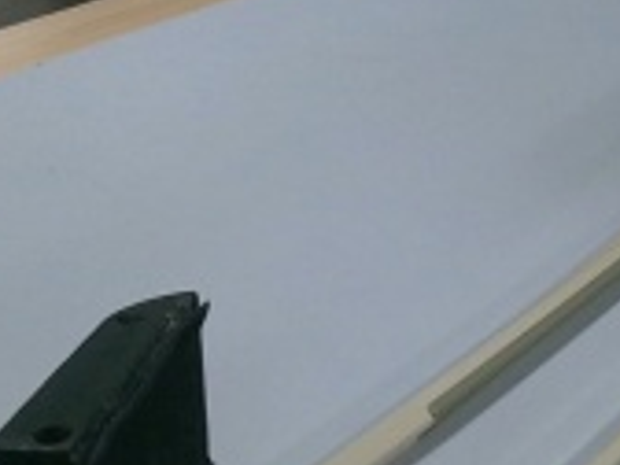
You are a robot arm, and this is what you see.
Q1. I want to know how far the point at (555, 393) is from the camera. Tell me briefly.
A1. The point at (555, 393) sits about 28.1 cm away.

Q2. How far off is the bar at pixel (481, 367) from whoever took this picture? Tell me briefly.
A2. It's about 28.9 cm away.

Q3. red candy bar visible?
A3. no

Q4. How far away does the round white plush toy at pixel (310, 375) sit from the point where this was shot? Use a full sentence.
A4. The camera can't see the round white plush toy from here.

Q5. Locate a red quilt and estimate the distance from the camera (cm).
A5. This photo doesn't show any red quilt.

